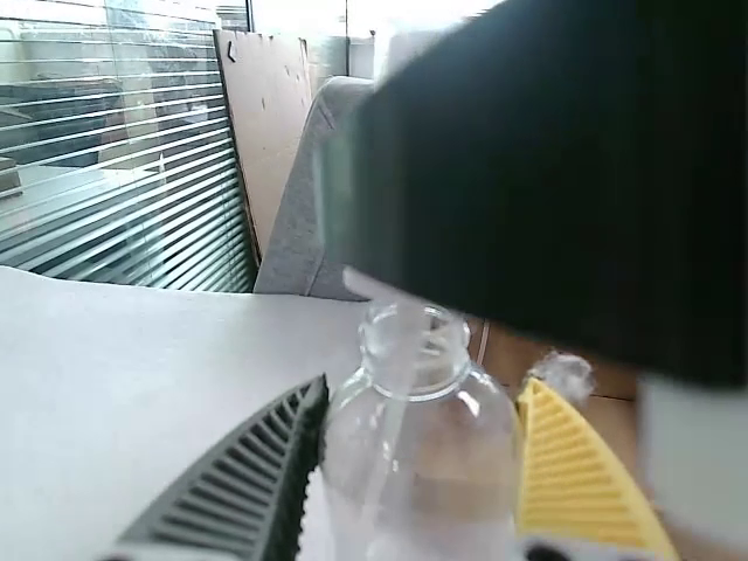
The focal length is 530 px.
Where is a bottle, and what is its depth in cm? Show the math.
Pixel: (409, 469)
Opposite edges: (324, 431), (519, 431)
Apparent size = 519 - 324 = 195 px
Actual size ≈ 3.8 cm
Depth = focal length · actual size / apparent size = 530 · 3.8 / 195 = 10.3 cm
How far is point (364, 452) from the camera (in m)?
0.10
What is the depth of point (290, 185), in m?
0.42
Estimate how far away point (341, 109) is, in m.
0.38
